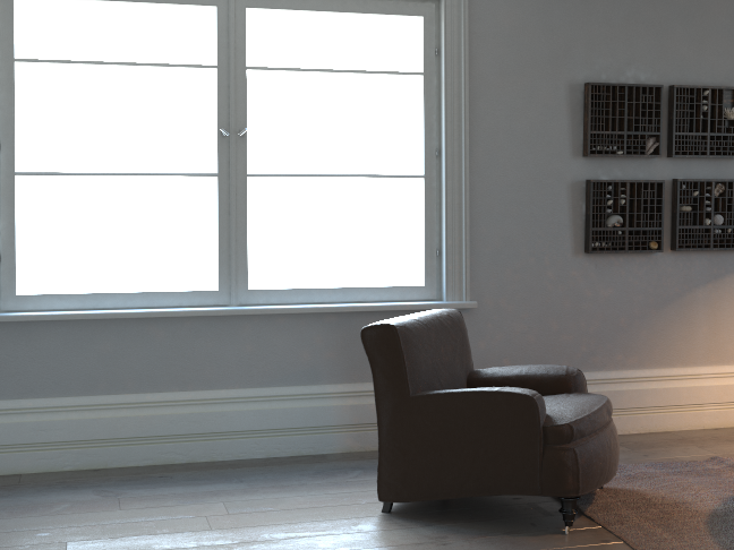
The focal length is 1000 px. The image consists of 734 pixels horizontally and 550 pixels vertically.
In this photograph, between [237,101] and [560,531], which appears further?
[237,101]

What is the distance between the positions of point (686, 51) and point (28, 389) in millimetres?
4077

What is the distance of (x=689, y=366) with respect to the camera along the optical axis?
5.92 m

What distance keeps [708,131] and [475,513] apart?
9.35 ft

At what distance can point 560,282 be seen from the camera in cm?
566

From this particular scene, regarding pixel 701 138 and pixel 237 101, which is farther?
pixel 701 138

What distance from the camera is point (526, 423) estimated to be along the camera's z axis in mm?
3910

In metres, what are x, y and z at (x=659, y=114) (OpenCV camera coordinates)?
(1.67, -0.91, 5.72)

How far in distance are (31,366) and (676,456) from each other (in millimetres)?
3275

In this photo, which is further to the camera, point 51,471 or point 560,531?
point 51,471

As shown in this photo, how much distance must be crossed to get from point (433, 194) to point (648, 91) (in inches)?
55.7

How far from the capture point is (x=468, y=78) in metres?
5.41

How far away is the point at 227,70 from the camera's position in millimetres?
5132

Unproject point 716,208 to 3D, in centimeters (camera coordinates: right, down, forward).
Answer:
(203, -39, 588)

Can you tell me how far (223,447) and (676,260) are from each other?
279cm

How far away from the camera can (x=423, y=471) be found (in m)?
4.10

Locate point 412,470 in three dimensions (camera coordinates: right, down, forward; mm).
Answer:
(185, 789, 4116)

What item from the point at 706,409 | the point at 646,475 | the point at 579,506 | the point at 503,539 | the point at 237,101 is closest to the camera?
the point at 503,539

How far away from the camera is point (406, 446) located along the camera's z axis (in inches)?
162

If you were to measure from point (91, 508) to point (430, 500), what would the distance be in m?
1.44

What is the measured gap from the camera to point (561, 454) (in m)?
3.88

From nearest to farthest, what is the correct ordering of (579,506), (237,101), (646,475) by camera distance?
(579,506), (646,475), (237,101)

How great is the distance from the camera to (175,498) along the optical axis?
444cm
